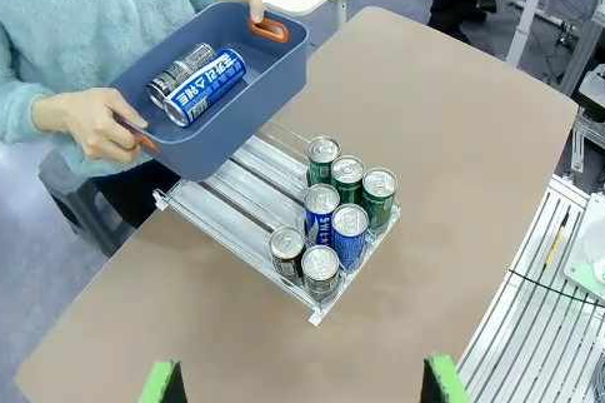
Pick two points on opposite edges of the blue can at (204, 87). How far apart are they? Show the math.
True span ≈ 5.4 cm
Endpoints: (193, 74), (217, 101)
Span in pixels = √((217 - 193)² + (101 - 74)²) = 36 px
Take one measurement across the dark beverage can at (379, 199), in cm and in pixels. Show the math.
True span ≈ 4.7 cm
Endpoints: (363, 199), (394, 199)
Span in pixels = 394 - 363 = 31 px
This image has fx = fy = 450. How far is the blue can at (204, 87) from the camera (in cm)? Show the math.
Distance from the camera = focal length · true span / span in pixels = 450 · 5.4 / 36 = 67.5 cm
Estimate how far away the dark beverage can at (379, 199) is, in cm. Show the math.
Distance from the camera = focal length · true span / span in pixels = 450 · 4.7 / 31 = 68.2 cm
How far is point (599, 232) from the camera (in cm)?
82.9
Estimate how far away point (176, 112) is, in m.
0.609
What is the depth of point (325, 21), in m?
2.384
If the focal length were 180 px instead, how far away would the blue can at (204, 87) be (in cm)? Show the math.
Distance from the camera = focal length · true span / span in pixels = 180 · 5.4 / 36 = 27.0 cm
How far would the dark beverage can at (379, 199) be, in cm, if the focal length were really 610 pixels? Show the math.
Distance from the camera = focal length · true span / span in pixels = 610 · 4.7 / 31 = 92.5 cm
